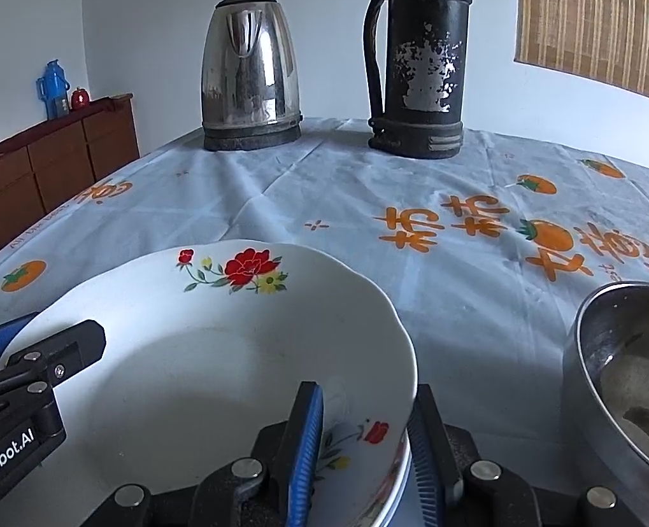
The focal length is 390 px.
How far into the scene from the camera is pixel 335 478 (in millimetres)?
103

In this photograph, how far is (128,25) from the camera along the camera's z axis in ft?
6.03

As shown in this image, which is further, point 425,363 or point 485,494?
point 425,363

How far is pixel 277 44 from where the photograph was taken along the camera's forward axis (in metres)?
0.51

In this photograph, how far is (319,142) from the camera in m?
0.57

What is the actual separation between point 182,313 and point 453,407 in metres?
0.14

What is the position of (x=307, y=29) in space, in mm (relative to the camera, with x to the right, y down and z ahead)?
(-104, -1109, 1617)

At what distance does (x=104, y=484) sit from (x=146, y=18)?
2.47m

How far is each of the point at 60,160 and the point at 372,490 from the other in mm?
2246

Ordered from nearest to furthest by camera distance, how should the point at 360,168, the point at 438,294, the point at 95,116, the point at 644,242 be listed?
the point at 438,294 → the point at 644,242 → the point at 360,168 → the point at 95,116

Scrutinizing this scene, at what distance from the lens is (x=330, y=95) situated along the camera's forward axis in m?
1.76

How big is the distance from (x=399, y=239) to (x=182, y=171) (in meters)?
0.33

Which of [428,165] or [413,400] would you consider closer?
[413,400]

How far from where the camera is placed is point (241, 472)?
73mm

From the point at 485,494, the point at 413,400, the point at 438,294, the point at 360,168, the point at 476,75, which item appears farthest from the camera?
the point at 476,75

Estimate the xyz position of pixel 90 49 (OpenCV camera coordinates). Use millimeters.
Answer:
(-1603, -1455, 1999)

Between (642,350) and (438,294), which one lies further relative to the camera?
(438,294)

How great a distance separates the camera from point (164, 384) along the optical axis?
16.0 cm

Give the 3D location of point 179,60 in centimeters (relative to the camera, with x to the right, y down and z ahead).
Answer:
(-83.1, -114.6, 189.0)

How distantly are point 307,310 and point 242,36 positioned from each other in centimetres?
47.1

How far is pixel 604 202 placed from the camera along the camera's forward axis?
39.3 centimetres

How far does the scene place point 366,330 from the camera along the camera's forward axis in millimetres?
147

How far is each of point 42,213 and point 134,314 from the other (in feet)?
6.71
